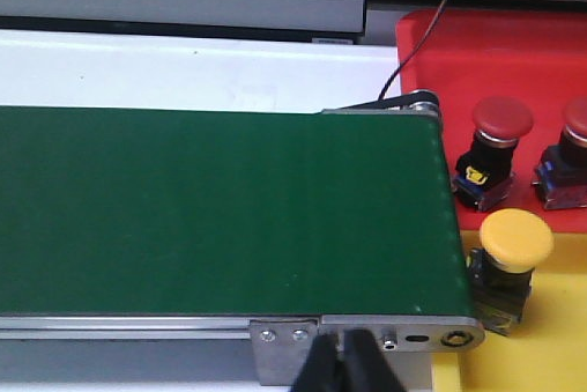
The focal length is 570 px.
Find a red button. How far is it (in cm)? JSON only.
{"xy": [502, 118], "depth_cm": 35.5}
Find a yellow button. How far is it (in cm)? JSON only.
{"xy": [518, 239], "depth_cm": 29.5}
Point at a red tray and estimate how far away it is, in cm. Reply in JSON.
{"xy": [543, 58], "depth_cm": 52.7}
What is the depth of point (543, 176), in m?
0.398
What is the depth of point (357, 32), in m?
0.543
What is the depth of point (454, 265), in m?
0.293
